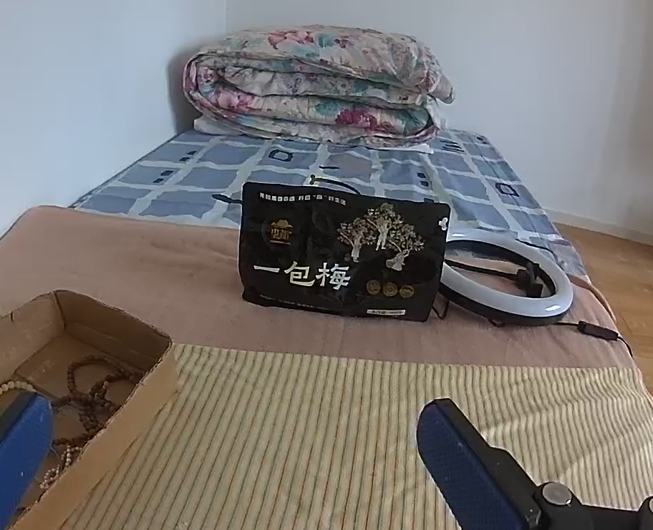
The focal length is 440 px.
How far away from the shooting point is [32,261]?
0.541 metres

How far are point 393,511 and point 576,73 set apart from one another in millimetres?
1763

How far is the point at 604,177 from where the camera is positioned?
163.2 cm

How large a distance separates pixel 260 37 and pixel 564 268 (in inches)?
36.97

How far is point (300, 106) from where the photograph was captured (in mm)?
1167

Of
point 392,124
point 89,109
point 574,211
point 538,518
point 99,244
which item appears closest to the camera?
point 538,518

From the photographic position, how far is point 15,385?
0.343m

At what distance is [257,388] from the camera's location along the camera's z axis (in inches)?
16.15

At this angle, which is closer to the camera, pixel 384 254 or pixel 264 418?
pixel 264 418

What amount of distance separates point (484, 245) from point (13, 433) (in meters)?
0.727

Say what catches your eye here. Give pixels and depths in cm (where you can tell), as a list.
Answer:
- white ring light (511, 290)
- black bag (343, 261): 50.7 cm
- box (92, 458): 26.8 cm

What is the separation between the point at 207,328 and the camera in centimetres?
48.3

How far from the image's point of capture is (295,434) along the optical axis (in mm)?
371

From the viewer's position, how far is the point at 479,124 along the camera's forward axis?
1.608 meters

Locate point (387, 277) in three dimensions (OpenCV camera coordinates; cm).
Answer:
(7.0, 1.4, 50.7)

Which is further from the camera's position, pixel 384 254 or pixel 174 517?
pixel 384 254

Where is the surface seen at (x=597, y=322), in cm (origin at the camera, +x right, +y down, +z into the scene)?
(41.5, 8.3, 57.0)

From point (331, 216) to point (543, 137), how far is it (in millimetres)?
1497
